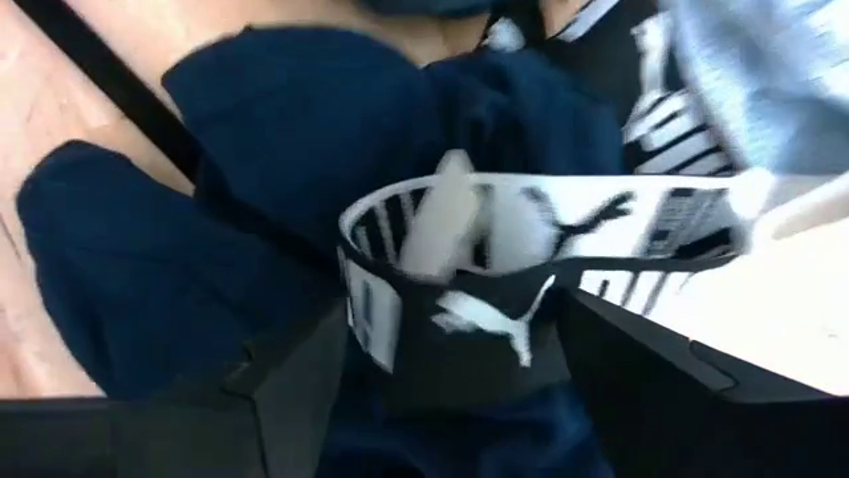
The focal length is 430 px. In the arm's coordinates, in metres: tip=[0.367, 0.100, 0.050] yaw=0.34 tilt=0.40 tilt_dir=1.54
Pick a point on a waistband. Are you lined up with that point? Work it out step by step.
Waistband: at (532, 227)
Going straight down, the gripper lands at: (463, 313)
Gap right in the picture ≈ 0.018 m
Gap up in the picture ≈ 0.021 m
Picture right, in the arm's axes = (cos(yaw), sin(yaw)) = (cos(0.34), sin(0.34)) = (0.943, 0.333)
Picture up, in the arm's axes = (-sin(yaw), cos(yaw)) = (-0.333, 0.943)
Move = gap right × picture right + gap up × picture up = 0.018 × (0.943, 0.333) + 0.021 × (-0.333, 0.943) = (0.010, 0.026) m
New position = tip + move = (0.367, 0.100) + (0.010, 0.026) = (0.377, 0.126) m
Distance to move = √(0.010² + 0.026²) = 0.028 m
Lined up (within 0.02 m)? 0.028 ≥ 0.02, so no
